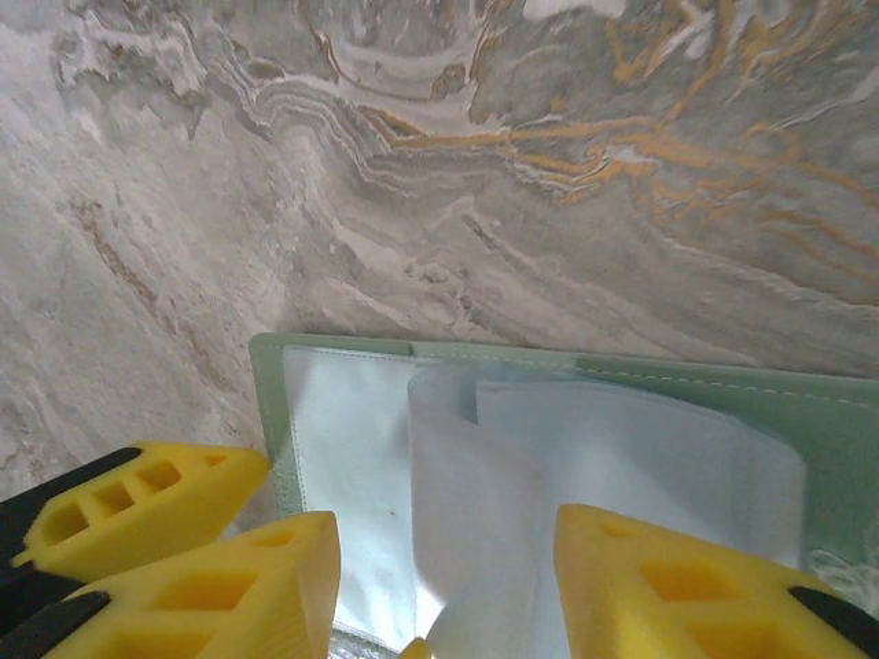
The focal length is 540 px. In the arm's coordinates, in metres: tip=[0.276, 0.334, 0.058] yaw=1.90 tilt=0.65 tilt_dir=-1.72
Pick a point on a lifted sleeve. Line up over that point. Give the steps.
Lifted sleeve: pixel (467, 467)
Spot straight below the gripper: (536, 460)
Error right in the image ≈ -0.018 m
Error up in the image ≈ -0.007 m
Image right, in the arm's axes = (cos(yaw), sin(yaw)) = (cos(1.90), sin(1.90)) = (-0.323, 0.946)
Image up, in the arm's axes = (-sin(yaw), cos(yaw)) = (-0.946, -0.323)
Move = error right × image right + error up × image up = -0.018 × (-0.323, 0.946) + (-0.007) × (-0.946, -0.323) = (0.012, -0.015) m
New position = tip + move = (0.276, 0.334) + (0.012, -0.015) = (0.288, 0.319) m
Length of the move = √(0.012² + (-0.015)²) = 0.019 m
Lined up before the move (within 0.02 m)? 0.019 < 0.02, so yes
